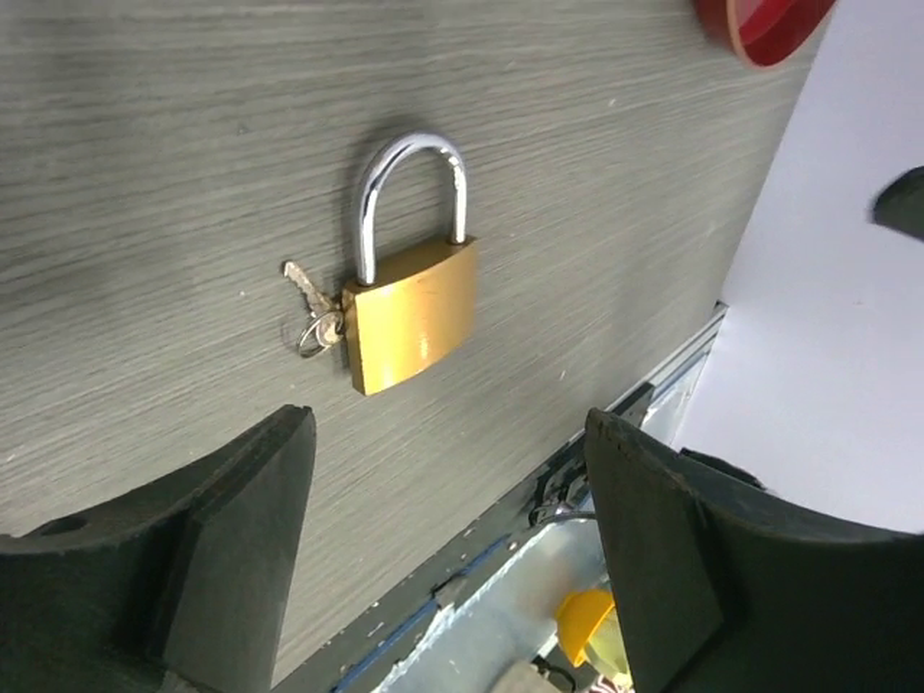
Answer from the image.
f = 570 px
### Suppose a toy car drives from the red plate located at (x=761, y=29) straight to the photo's left side. Does it have to cross the middle of the photo?
a: no
b: yes
b: yes

### Where, left or right, would the red plate located at (x=761, y=29) be in a left-right mirrored copy of the picture?
a: right
b: left
b: left

